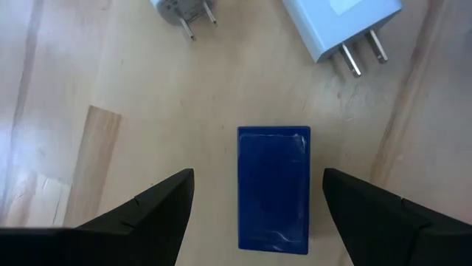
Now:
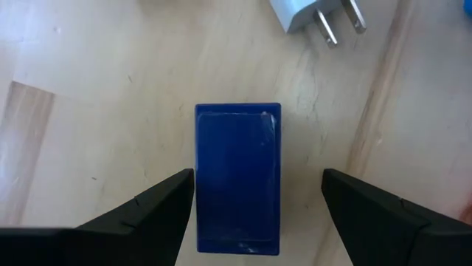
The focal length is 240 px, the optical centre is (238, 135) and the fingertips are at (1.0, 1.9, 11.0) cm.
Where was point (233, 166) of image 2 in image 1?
[268, 179]
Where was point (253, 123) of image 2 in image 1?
[286, 143]
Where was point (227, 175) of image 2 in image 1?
[263, 186]
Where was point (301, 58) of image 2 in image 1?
[328, 83]
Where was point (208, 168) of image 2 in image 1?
[246, 179]
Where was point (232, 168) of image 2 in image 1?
[267, 180]
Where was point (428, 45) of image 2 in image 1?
[447, 70]
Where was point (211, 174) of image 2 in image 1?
[248, 184]
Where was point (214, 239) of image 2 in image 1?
[251, 238]
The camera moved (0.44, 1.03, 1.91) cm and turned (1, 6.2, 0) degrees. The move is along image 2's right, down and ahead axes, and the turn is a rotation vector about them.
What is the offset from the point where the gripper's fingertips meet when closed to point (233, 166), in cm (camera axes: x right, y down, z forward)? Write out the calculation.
Same point in image 1: (268, 179)
Lens distortion: small
Without the rotation = (268, 179) rotated by (-1, -6.2, 0) degrees = (242, 183)
Shift in y = 183 - 166 = 17 px
Pixels from centre = 183 - 135 = 48 px
Depth = (focal length · move down - pixels from centre · move ahead) / shift = (240 · 1.03 - 48 · 1.91) / 17 = (247.2 - 91.68) / 17 = 155.52 / 17 = 9.1 cm
Right of the camera = (x - centre x) · depth / focal length = (233 - 238) · 9.1 / 240 = -0.2 cm
Down from the camera = (y - centre y) · depth / focal length = (166 - 135) · 9.1 / 240 = 1.2 cm
Offset = (right, down, depth) - fingertips = (-0.2, 1.2, 9.1) - (1.0, 1.9, 11.0) = (-1.2, -0.7, -1.9) cm
Between the fingers? maybe
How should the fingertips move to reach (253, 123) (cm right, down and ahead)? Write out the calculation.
Same point in image 1: (286, 143)
Lens distortion: small
Without the rotation = (286, 143) rotated by (-1, -6.2, 0) degrees = (259, 147)
Shift in y = 147 - 123 = 24 px
Pixels from centre = 147 - 135 = 12 px
Depth = (focal length · move down - pixels from centre · move ahead) / shift = (240 · 1.03 - 12 · 1.91) / 24 = (247.2 - 22.92) / 24 = 224.28 / 24 = 9.3 cm
Right of the camera = (x - centre x) · depth / focal length = (253 - 238) · 9.3 / 240 = 0.6 cm
Down from the camera = (y - centre y) · depth / focal length = (123 - 135) · 9.3 / 240 = -0.5 cm
Offset = (right, down, depth) - fingertips = (0.6, -0.5, 9.3) - (1.0, 1.9, 11.0) = (-0.4, -2.4, -1.7) cm
Between the fingers? no
